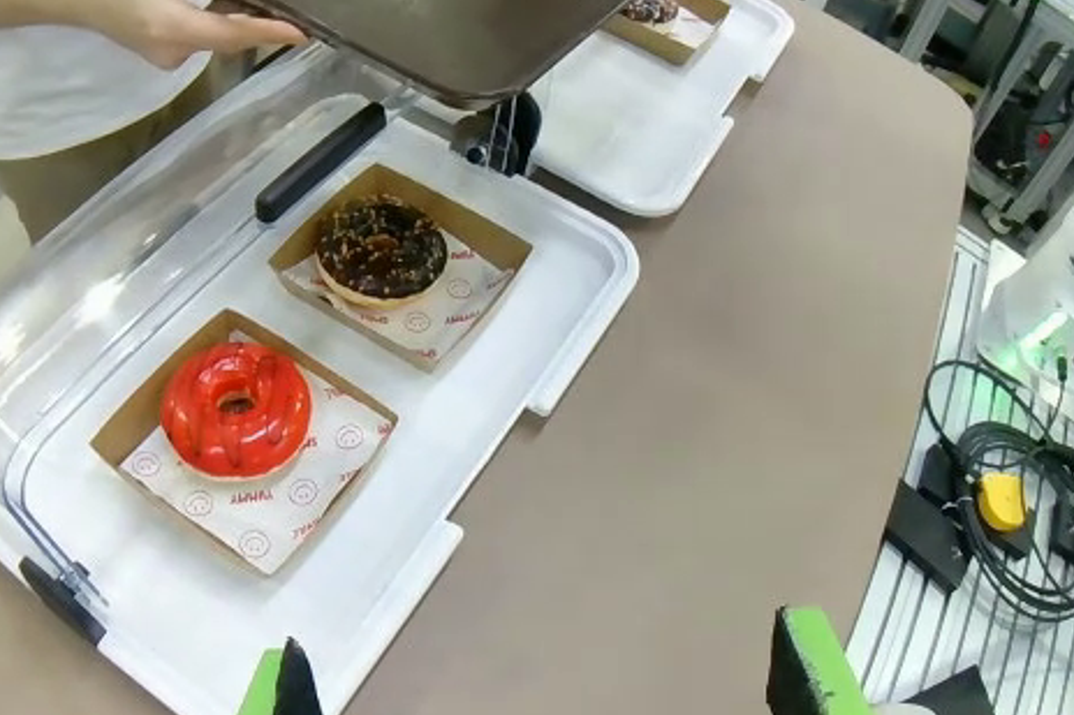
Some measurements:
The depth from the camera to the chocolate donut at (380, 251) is 22.7 in.
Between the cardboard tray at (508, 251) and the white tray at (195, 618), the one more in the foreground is the white tray.
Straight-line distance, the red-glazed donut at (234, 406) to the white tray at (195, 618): 5.1 in.
